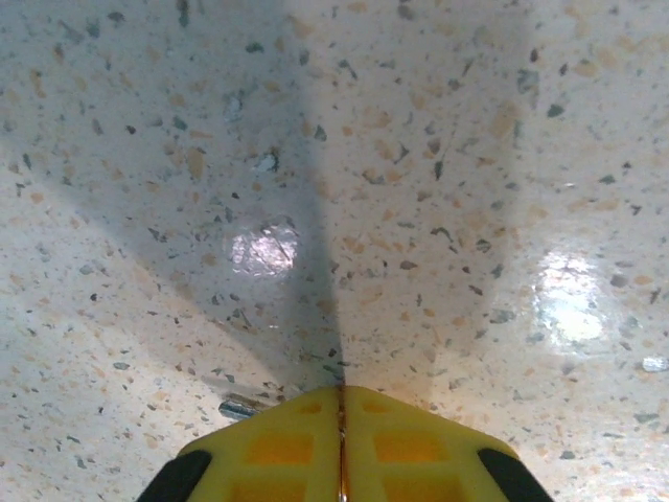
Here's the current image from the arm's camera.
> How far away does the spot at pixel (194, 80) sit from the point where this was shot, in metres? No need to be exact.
0.07
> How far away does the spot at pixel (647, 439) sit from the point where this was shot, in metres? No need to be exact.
0.08
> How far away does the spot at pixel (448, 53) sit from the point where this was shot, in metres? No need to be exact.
0.06
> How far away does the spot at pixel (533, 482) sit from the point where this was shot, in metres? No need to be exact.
0.06
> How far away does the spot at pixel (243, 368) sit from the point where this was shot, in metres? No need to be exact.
0.10
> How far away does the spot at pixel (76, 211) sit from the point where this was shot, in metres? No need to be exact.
0.09
